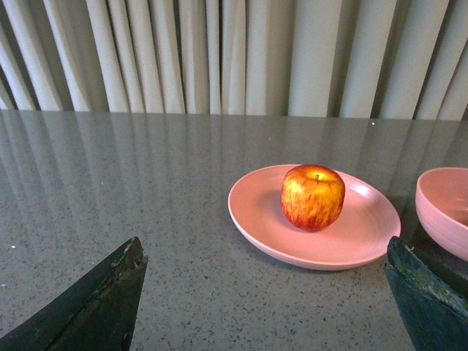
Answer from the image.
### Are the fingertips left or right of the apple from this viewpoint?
left

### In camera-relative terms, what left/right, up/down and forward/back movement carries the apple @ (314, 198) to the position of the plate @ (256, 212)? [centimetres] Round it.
5 centimeters to the left, 2 centimeters down, 6 centimeters forward

